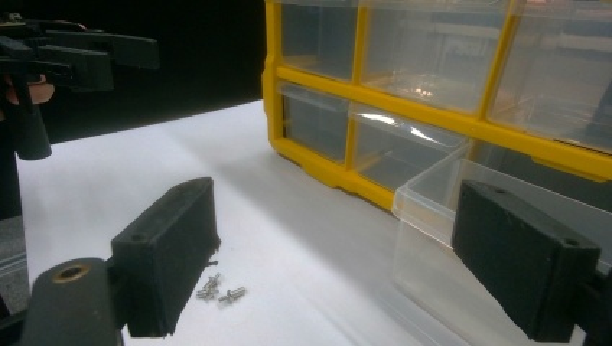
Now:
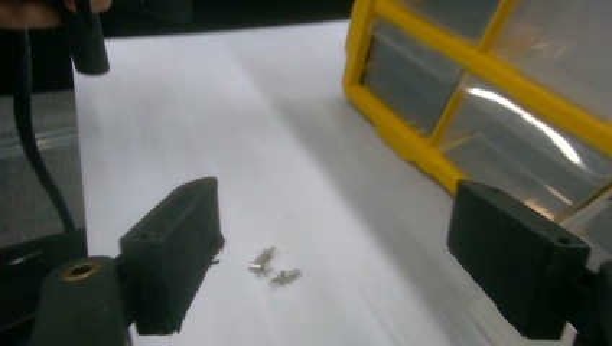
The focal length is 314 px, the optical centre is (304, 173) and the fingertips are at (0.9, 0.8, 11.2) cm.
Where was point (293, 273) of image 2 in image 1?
[239, 291]
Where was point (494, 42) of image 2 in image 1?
[361, 76]
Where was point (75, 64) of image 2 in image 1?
[19, 154]
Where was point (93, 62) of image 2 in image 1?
[36, 148]
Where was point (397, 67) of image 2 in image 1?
[314, 120]
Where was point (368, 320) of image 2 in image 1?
[313, 316]
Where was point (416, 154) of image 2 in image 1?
[338, 179]
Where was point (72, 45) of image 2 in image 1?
[18, 135]
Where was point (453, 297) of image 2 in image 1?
[389, 281]
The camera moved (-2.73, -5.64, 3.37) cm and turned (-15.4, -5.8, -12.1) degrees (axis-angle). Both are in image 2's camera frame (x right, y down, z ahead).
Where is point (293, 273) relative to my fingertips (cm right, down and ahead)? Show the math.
In image 1: (239, 291)
Lens distortion: small
Without the rotation = (239, 291) rotated by (15.4, 5.8, 12.1) degrees = (261, 189)
Parallax in y = 189 - 273 = -84 px
Pixels from centre = 189 - 173 = 16 px
Depth = (focal length * move down - pixels from centre * move ahead) / parallax = (314 * (-5.64) - 16 * 3.37) / (-84) = (-1770.96 - 53.92) / (-84) = -1824.88 / (-84) = 21.7 cm
Right of the camera = (x - centre x) * depth / focal length = (293 - 304) * 21.7 / 314 = -0.8 cm
Down from the camera = (y - centre y) * depth / focal length = (273 - 173) * 21.7 / 314 = 6.9 cm
From the fingertips = (right, down, depth) - fingertips = (-0.8, 6.9, 21.7) - (0.9, 0.8, 11.2) = (-1.7, 6.1, 10.5) cm
Is that point where the fingertips would close? no
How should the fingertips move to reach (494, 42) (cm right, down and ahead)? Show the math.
In image 1: (361, 76)
Lens distortion: small
Without the rotation = (361, 76) rotated by (15.4, 5.8, 12.1) degrees = (436, -11)
Parallax in x = 436 - 494 = -58 px
Pixels from centre = 436 - 304 = 132 px
Depth = (focal length * move right - pixels from centre * move ahead) / parallax = (314 * (-2.73) - 132 * 3.37) / (-58) = (-857.22 - 444.84) / (-58) = -1302.06 / (-58) = 22.4 cm
Right of the camera ~ 13.7 cm
Down from the camera ~ -9.5 cm
From the fingertips = (right, down, depth) - fingertips = (13.7, -9.5, 22.4) - (0.9, 0.8, 11.2) = (12.8, -10.3, 11.2) cm
Is that point where the fingertips would close? no
